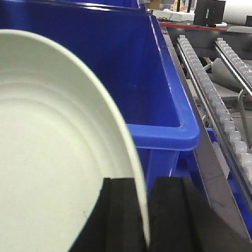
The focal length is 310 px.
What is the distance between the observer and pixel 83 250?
0.08m

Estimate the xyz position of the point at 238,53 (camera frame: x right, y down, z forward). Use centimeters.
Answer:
(45.8, -29.4, 123.7)

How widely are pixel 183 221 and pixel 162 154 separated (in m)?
0.20

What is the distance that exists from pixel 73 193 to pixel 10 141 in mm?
52

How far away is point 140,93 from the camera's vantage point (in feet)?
2.29

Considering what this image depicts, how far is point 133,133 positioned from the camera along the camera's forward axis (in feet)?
0.88

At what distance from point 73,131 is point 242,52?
1.21 meters

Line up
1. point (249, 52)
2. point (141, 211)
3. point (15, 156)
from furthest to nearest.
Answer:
point (249, 52) > point (15, 156) > point (141, 211)

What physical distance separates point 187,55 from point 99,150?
909 mm

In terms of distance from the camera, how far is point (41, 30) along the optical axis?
2.208 ft

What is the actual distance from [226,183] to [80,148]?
30.7cm

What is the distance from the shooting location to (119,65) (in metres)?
0.71

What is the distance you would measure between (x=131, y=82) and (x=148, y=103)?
19.0 cm

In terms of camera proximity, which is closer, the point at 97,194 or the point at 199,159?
the point at 97,194

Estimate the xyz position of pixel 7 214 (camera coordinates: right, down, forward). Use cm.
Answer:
(-6.8, 5.0, 18.7)

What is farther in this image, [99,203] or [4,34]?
[4,34]

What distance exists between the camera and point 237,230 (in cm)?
34.8

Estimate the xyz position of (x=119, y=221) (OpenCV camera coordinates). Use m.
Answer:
(-0.002, 0.028, 0.092)

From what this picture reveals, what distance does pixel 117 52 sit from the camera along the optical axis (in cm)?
69.5

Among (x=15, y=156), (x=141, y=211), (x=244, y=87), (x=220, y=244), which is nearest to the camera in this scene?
(x=220, y=244)

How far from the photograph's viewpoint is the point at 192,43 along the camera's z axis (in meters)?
1.22

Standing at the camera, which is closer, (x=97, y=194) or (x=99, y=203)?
(x=99, y=203)

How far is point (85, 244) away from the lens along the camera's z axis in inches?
3.30
